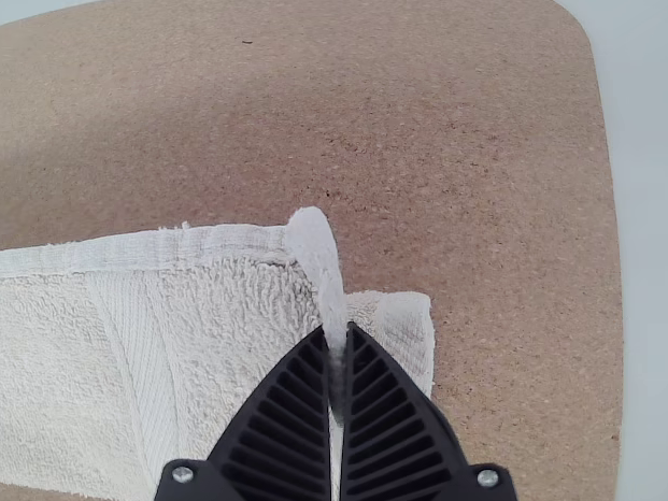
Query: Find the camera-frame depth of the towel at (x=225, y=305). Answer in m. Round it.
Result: 0.22
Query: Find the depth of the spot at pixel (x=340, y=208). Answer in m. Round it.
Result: 0.26
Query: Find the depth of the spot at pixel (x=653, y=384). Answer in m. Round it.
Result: 0.22
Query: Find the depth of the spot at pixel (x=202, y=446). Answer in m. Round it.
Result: 0.22
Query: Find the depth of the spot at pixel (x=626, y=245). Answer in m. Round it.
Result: 0.24
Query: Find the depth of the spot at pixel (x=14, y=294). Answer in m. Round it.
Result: 0.24
